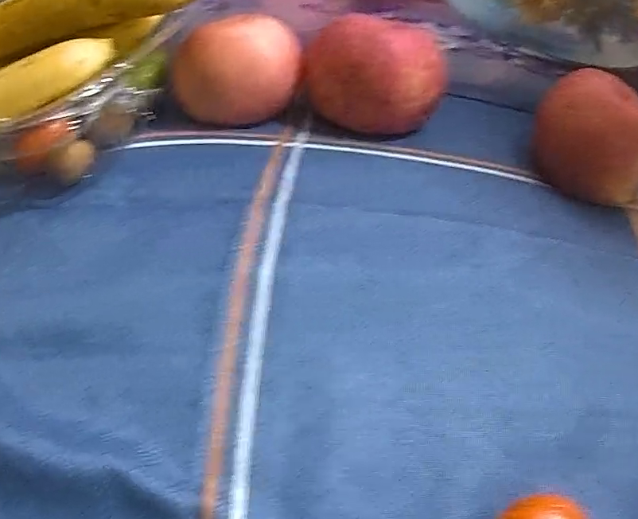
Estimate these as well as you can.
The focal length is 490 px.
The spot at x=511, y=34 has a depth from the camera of 28.7cm.
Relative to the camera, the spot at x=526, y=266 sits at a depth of 21.4cm.
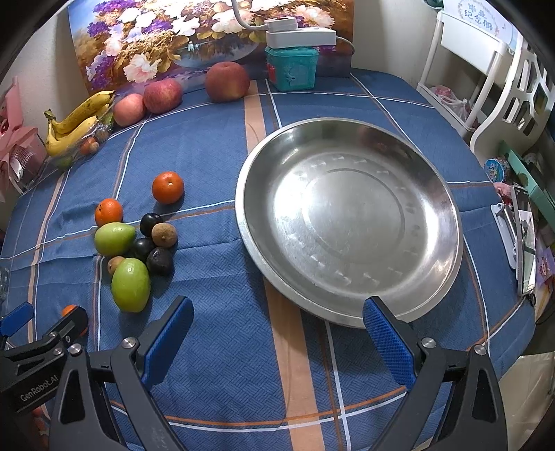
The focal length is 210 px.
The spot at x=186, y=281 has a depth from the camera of 18.2cm.
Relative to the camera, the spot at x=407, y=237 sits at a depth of 19.5cm.
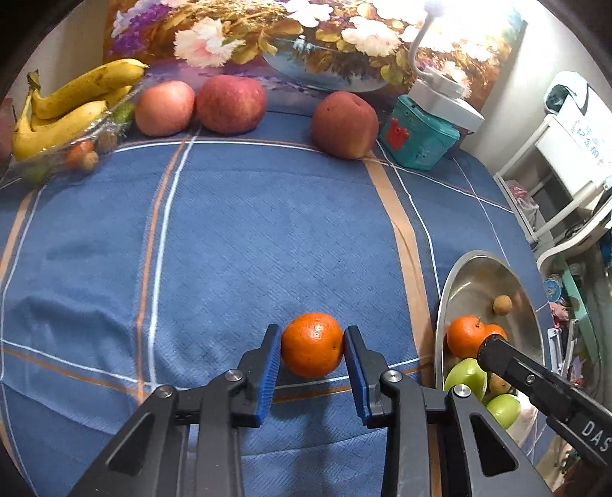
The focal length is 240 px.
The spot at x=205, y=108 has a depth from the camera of 18.5cm.
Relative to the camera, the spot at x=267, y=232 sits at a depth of 17.5cm.
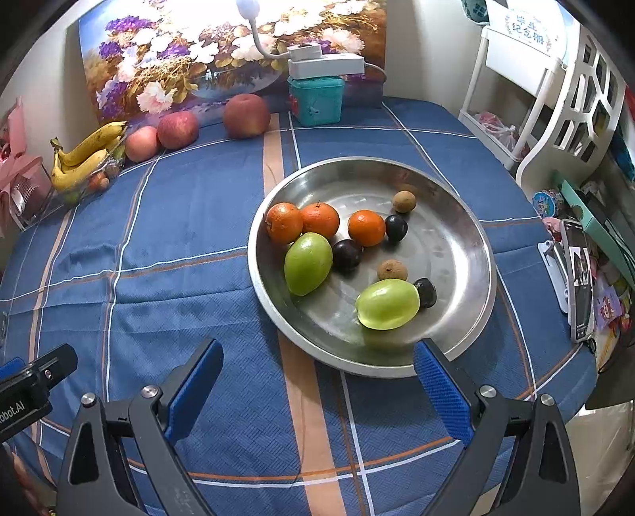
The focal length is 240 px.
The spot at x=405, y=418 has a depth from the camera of 16.1cm.
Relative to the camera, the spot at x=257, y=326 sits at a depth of 20.1cm.
